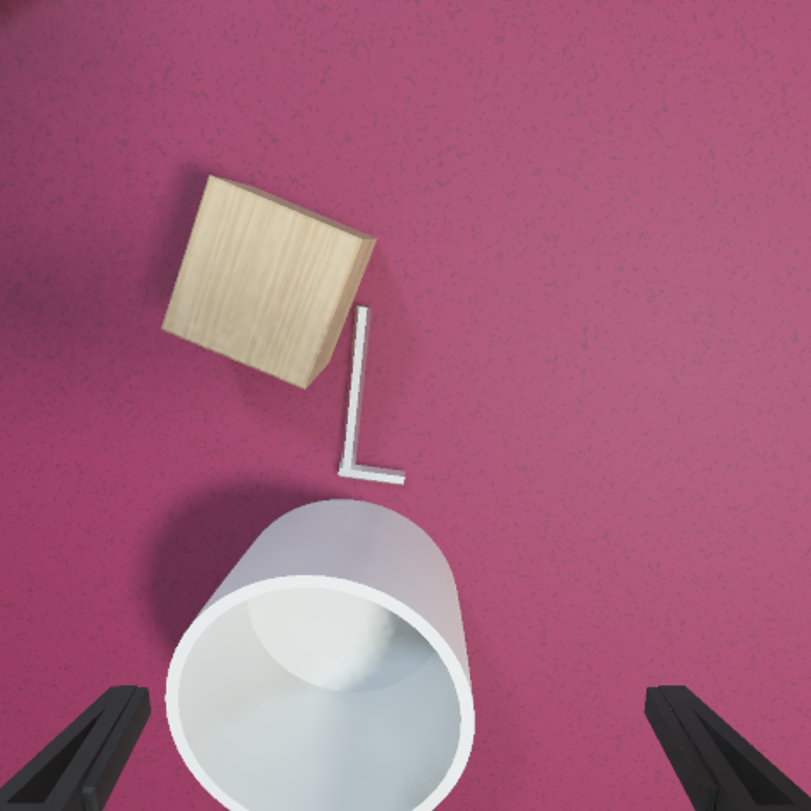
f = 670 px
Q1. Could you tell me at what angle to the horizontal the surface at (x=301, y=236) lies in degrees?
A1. 0

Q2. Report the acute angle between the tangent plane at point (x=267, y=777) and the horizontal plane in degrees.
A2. 88

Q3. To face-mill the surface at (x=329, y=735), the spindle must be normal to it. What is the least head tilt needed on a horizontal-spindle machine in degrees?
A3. 3

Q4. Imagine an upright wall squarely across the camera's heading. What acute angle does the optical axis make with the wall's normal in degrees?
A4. 75

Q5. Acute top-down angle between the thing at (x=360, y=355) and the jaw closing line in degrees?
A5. 83

